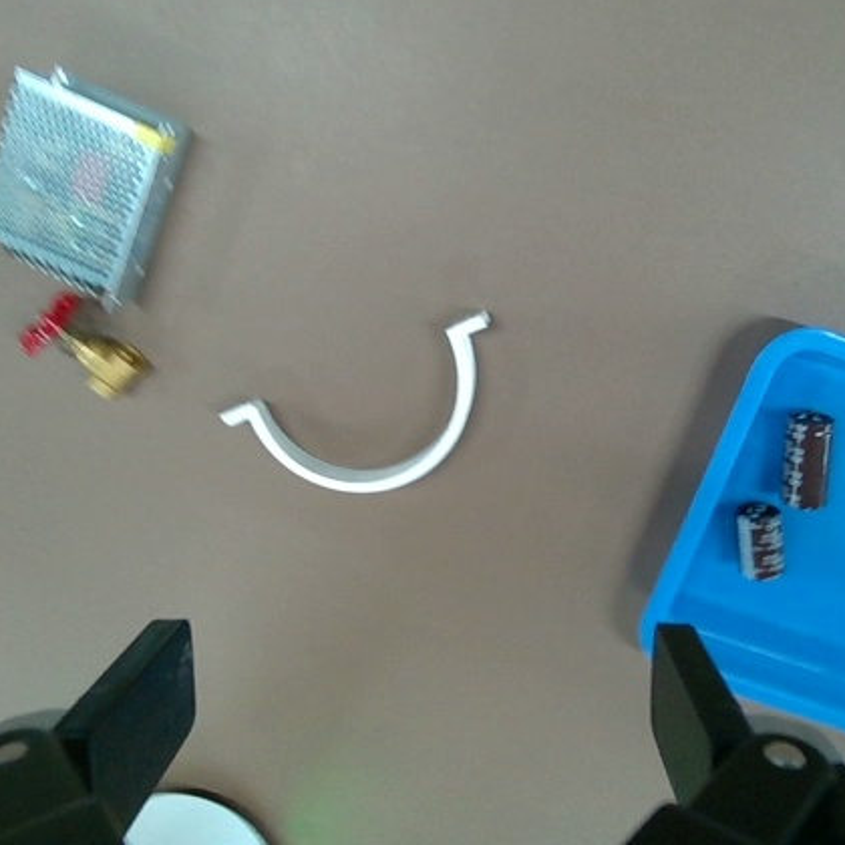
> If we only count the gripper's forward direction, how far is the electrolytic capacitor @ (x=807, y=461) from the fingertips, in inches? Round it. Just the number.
14
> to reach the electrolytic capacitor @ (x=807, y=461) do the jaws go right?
yes
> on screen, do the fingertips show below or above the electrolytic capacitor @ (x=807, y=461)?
below
